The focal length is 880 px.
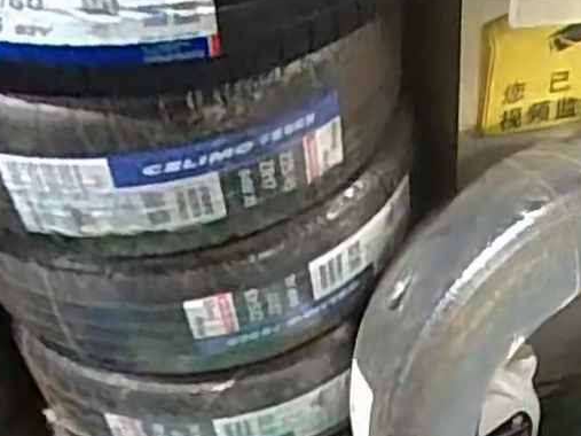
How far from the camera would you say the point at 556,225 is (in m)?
1.022

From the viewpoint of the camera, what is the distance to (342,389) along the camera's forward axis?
126.6 centimetres

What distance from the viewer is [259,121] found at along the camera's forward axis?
0.935 m

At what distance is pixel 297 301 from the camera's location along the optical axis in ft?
3.682

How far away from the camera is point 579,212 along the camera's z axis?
101.6cm

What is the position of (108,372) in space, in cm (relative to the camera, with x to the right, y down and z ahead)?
(-22.5, 20.1, 121.5)

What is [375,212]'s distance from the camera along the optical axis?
45.56 inches

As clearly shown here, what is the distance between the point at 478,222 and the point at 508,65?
0.718 ft

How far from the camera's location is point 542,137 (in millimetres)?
1210

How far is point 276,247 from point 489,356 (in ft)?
0.938

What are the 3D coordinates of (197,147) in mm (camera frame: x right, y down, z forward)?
(-85, -69, 908)

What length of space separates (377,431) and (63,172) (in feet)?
1.458

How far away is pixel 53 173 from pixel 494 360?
0.530m

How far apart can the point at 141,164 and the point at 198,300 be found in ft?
0.716

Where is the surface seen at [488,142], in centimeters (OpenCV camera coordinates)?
(28.3, -10.7, 122.8)

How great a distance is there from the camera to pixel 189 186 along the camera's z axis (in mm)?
939

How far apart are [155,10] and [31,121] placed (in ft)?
0.602

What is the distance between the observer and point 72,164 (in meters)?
0.916
